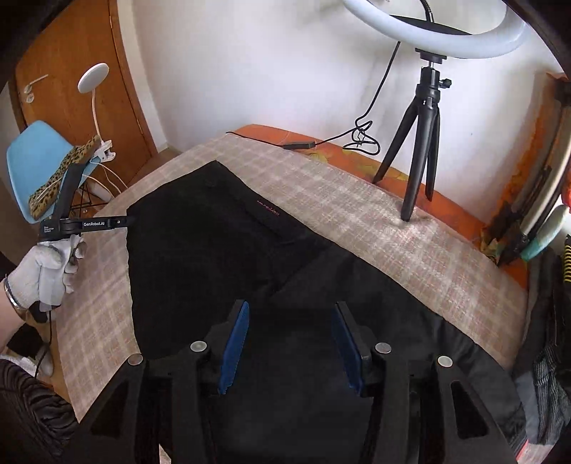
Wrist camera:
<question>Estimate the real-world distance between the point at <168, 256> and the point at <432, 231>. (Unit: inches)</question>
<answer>14.0 inches</answer>
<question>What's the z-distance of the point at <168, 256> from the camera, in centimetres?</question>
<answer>25.9 centimetres</answer>
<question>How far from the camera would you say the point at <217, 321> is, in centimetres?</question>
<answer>20.0 centimetres</answer>
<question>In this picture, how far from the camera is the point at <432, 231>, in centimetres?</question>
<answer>25.4 centimetres</answer>
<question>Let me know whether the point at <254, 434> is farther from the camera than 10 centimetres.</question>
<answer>yes</answer>
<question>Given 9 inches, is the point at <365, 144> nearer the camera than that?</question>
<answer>no</answer>
